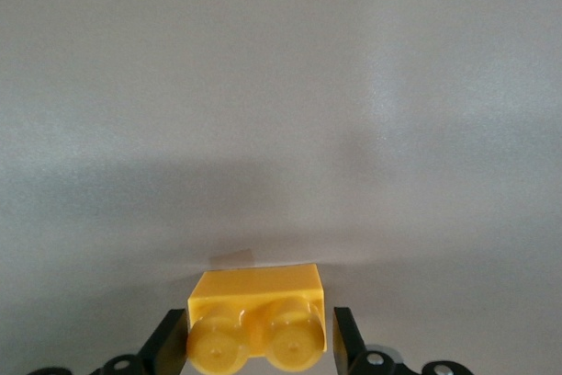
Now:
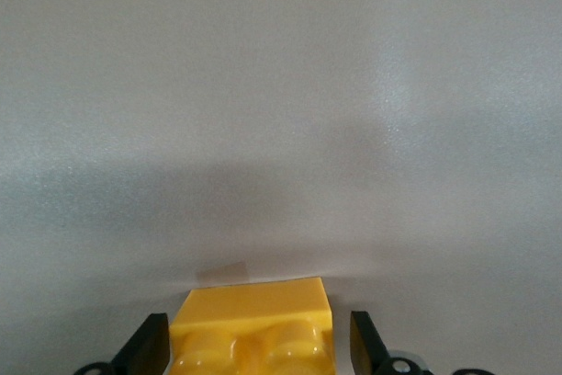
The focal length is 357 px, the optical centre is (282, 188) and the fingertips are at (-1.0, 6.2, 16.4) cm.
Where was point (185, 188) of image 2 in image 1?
[201, 185]
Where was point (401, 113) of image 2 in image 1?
[389, 124]
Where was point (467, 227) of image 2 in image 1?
[444, 223]
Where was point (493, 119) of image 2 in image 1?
[469, 130]
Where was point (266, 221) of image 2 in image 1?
[270, 215]
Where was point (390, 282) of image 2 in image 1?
[376, 269]
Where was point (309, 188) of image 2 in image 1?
[308, 187]
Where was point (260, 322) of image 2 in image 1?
[263, 298]
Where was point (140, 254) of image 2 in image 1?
[162, 240]
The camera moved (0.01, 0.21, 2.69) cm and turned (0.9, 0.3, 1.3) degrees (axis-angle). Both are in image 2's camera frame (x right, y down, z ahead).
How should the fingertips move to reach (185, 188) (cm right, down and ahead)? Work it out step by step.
In image 1: (201, 185)
Lens distortion: small
Corrected for the turn = (201, 185) rotated by (-0.9, -0.3, -1.3) degrees = (199, 192)
Disparity in x = 199 - 185 = 14 px
Pixels from centre = 199 - 282 = -83 px
Depth = (focal length × move right - pixels from centre × move ahead) / disparity = (357 × 0.01 - (-83) × 2.69) / 14 = (3.57 - (-223.27)) / 14 = 226.84 / 14 = 16.2 cm
Right of the camera = (x - centre x) × depth / focal length = (185 - 282) × 16.2 / 357 = -4.4 cm
Down from the camera = (y - centre y) × depth / focal length = (188 - 188) × 16.2 / 357 = 0.0 cm
Offset = (right, down, depth) - fingertips = (-4.4, 0.0, 16.2) - (-1.0, 6.2, 16.4) = (-3.4, -6.2, -0.2) cm
Would the fingertips close on that exact spot? no
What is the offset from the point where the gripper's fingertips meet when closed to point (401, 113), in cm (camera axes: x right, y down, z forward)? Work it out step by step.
In image 1: (389, 124)
Lens distortion: small
Corrected for the turn = (389, 124) rotated by (-0.9, -0.3, -1.3) degrees = (385, 127)
Disparity in x = 385 - 401 = -16 px
Pixels from centre = 385 - 282 = 103 px
Depth = (focal length × move right - pixels from centre × move ahead) / disparity = (357 × 0.01 - 103 × 2.69) / (-16) = (3.57 - 277.07) / (-16) = -273.5 / (-16) = 17.1 cm
Right of the camera = (x - centre x) × depth / focal length = (401 - 282) × 17.1 / 357 = 5.7 cm
Down from the camera = (y - centre y) × depth / focal length = (113 - 188) × 17.1 / 357 = -3.6 cm
Offset = (right, down, depth) - fingertips = (5.7, -3.6, 17.1) - (-1.0, 6.2, 16.4) = (6.7, -9.8, 0.7) cm
Would the fingertips close on that exact spot? no
